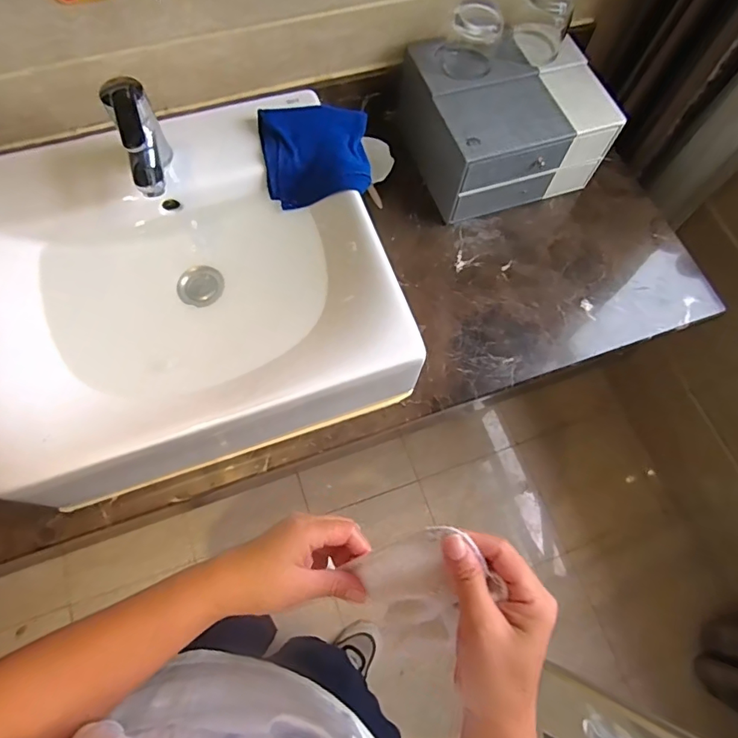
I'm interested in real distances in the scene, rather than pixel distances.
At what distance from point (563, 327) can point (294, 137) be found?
45.8 centimetres

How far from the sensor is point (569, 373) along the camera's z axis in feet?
3.10

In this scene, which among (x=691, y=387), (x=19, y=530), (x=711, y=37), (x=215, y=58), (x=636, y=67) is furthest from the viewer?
(x=691, y=387)

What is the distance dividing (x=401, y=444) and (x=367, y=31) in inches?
35.66

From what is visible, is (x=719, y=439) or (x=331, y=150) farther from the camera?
(x=719, y=439)

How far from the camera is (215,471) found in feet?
1.97

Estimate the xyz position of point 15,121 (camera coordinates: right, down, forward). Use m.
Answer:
(-0.463, -0.325, 0.629)

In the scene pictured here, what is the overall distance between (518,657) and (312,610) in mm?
926

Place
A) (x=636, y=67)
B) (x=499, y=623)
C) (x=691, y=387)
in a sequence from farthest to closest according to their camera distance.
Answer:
(x=691, y=387) > (x=636, y=67) > (x=499, y=623)

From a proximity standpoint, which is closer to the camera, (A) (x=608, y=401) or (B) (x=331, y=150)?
(B) (x=331, y=150)

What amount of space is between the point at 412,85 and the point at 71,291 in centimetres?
57.3

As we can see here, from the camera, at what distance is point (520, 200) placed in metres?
0.76

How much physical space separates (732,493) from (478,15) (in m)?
1.22

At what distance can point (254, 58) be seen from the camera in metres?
0.65

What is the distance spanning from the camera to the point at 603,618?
4.004 ft

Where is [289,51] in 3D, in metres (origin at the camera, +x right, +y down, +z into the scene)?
(-0.108, -0.432, 0.652)

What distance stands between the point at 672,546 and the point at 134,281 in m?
1.42

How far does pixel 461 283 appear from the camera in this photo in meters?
0.72

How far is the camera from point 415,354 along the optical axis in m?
0.54

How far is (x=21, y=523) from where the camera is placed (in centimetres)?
56.6

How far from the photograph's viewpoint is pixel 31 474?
0.47 metres

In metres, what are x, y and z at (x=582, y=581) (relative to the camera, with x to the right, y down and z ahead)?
(0.548, 0.544, 1.228)

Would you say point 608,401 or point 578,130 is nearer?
point 578,130
